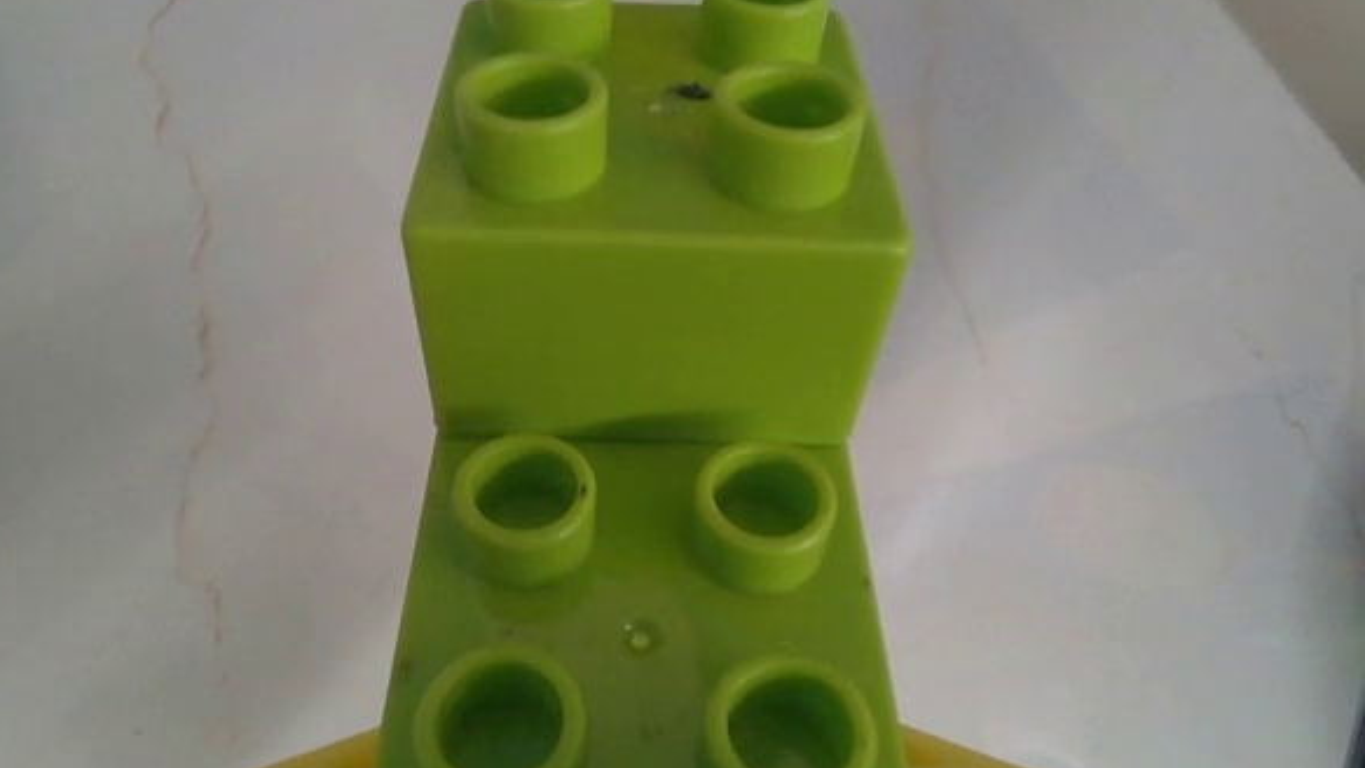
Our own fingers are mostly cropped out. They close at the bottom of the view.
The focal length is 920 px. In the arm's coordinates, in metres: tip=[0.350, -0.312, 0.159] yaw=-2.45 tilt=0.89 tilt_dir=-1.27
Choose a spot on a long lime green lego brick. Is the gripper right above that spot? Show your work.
Long lime green lego brick: at (640, 310)
Spot straight below the gripper: (632, 757)
Offset right in the picture ≈ -0.013 m
Offset up in the picture ≈ 0.035 m
Picture right, in the arm's axes = (cos(yaw), sin(yaw)) = (cos(-2.45), sin(-2.45)) = (-0.770, -0.638)
Picture up, in the arm's axes = (-sin(yaw), cos(yaw)) = (0.638, -0.770)
Move = offset right × picture right + offset up × picture up = -0.013 × (-0.770, -0.638) + 0.035 × (0.638, -0.770) = (0.032, -0.019) m
Goal = tip + move = (0.350, -0.312) + (0.032, -0.019) = (0.382, -0.331) m
Distance to move = √(0.032² + (-0.019)²) = 0.037 m
Lined up (within 0.02 m)? 0.037 ≥ 0.02, so no
